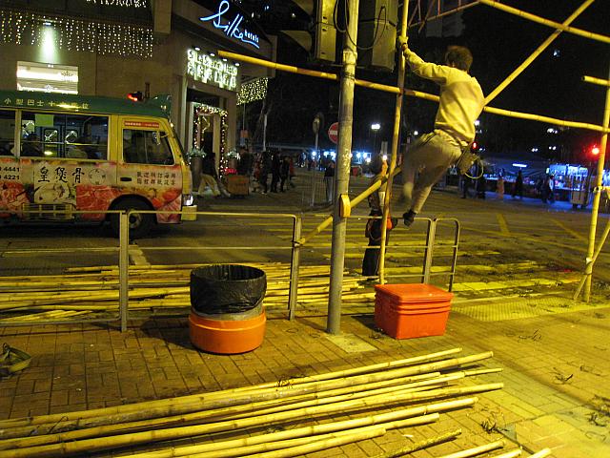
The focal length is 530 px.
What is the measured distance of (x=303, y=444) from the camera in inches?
138

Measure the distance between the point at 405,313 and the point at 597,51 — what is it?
2769 cm

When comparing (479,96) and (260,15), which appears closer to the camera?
(479,96)

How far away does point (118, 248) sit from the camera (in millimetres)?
5402

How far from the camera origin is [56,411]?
3791 millimetres

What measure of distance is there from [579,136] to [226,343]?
133ft

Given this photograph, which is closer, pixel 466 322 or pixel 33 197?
pixel 466 322

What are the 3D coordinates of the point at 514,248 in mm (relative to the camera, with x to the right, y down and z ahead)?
(5218, 487, 13242)

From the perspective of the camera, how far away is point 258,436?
3.51 meters

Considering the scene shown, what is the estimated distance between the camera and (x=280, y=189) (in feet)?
88.3

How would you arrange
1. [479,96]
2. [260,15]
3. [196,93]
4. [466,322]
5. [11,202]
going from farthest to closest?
[260,15], [196,93], [11,202], [466,322], [479,96]

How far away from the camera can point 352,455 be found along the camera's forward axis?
11.6 feet

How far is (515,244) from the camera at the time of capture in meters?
13.9

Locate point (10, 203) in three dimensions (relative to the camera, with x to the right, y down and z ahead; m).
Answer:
(-5.77, -0.49, 10.38)

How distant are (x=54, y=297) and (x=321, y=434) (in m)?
3.65

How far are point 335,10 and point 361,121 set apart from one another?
2357 inches

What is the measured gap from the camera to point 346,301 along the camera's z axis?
7180 mm

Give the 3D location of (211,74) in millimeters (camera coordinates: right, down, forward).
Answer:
(-3772, -6184, 21328)

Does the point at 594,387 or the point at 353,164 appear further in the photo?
the point at 353,164

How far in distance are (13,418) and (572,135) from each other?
1716 inches

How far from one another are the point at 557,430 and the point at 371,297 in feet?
11.4

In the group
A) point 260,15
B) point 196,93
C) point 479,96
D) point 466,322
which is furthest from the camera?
point 260,15

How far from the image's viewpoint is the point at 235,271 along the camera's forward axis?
550cm
